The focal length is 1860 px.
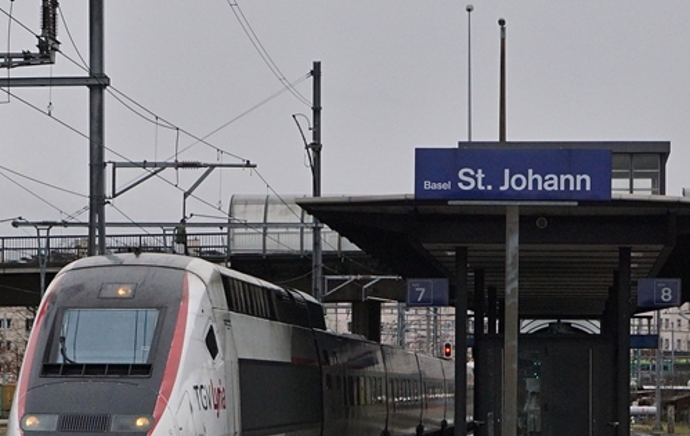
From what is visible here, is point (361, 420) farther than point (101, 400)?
Yes

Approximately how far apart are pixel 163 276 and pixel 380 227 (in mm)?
9227

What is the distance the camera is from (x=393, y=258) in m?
38.0

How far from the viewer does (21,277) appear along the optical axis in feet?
191

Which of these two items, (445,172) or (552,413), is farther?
(552,413)

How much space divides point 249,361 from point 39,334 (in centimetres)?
420

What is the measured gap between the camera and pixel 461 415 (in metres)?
34.0

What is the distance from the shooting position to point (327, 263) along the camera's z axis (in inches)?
2341

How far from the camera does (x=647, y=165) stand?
46781 millimetres

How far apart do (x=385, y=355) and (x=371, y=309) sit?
2177cm

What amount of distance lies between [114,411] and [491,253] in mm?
15245

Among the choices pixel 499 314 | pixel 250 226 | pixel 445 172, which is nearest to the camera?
pixel 445 172

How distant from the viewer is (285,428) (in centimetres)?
2815

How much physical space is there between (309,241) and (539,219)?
2763 centimetres

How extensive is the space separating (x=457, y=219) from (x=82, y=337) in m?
10.5

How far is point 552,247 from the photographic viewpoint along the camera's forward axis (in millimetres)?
32173

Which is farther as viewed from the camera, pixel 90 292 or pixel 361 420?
pixel 361 420

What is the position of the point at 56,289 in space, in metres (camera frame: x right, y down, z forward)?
(-3.48, 0.87, 22.30)

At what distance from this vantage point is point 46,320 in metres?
21.8

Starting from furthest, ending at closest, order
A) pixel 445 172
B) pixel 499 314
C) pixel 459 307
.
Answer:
pixel 499 314, pixel 459 307, pixel 445 172

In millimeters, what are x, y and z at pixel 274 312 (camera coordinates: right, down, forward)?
(-1058, 1413, 28013)

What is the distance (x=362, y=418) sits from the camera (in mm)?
39034

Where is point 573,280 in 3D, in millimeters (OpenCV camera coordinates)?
(4973, 1367, 41418)
